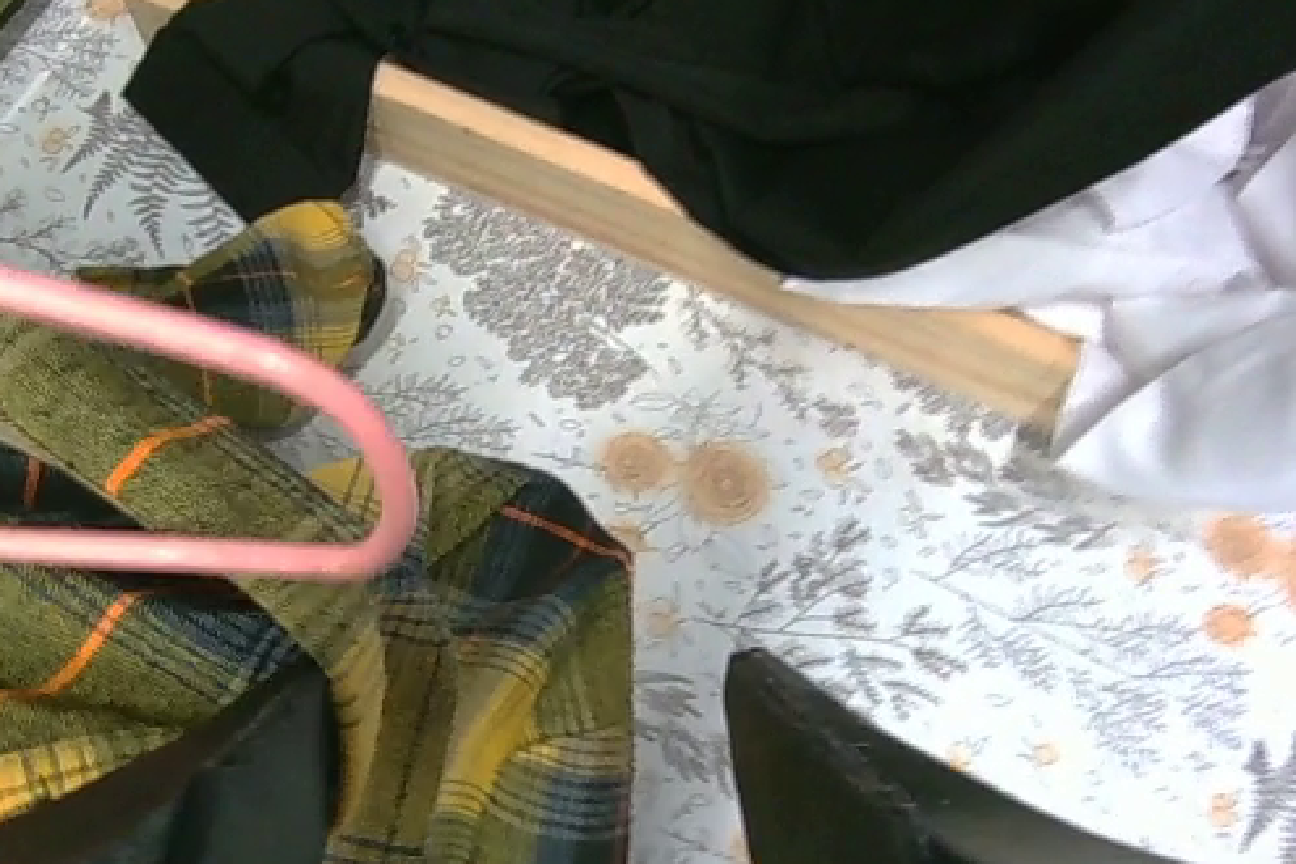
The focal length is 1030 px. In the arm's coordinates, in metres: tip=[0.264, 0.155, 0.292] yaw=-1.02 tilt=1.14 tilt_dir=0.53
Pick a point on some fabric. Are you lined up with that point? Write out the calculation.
Fabric: pixel (860, 82)
Where the gripper would land if lowered vertically: (516, 763)
Offset right in the image ≈ 0.153 m
Offset up in the image ≈ 0.297 m
Image right, in the arm's axes = (cos(yaw), sin(yaw)) = (cos(-1.02), sin(-1.02)) = (0.523, -0.852)
Image up, in the arm's axes = (-sin(yaw), cos(yaw)) = (0.852, 0.523)
Move = offset right × image right + offset up × image up = 0.153 × (0.523, -0.852) + 0.297 × (0.852, 0.523) = (0.333, 0.025) m
Goal = tip + move = (0.264, 0.155) + (0.333, 0.025) = (0.597, 0.180) m
Distance to move = √(0.333² + 0.025²) = 0.334 m
Lined up (within 0.02 m)? 0.334 ≥ 0.02, so no
